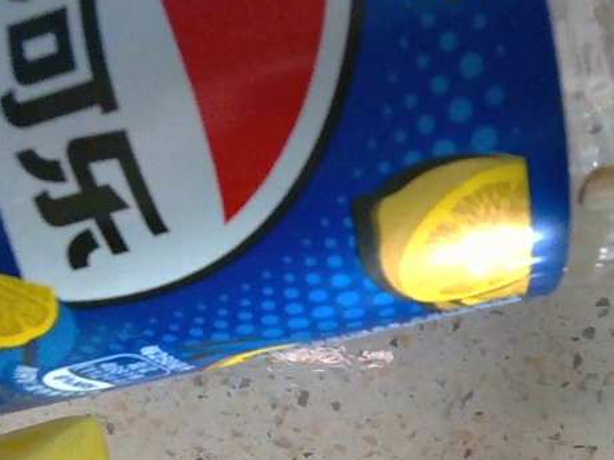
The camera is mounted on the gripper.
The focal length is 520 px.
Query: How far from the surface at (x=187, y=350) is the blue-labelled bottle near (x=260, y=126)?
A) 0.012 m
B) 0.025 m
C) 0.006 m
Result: B
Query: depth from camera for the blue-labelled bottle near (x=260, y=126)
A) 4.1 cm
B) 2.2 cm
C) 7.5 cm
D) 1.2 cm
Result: A
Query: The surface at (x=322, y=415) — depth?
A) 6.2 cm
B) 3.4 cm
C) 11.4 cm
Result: C
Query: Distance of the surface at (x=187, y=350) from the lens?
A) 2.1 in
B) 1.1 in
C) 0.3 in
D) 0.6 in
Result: A
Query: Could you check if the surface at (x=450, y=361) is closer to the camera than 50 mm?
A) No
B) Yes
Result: A
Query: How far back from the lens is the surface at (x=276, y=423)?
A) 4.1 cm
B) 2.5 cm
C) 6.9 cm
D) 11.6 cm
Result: D
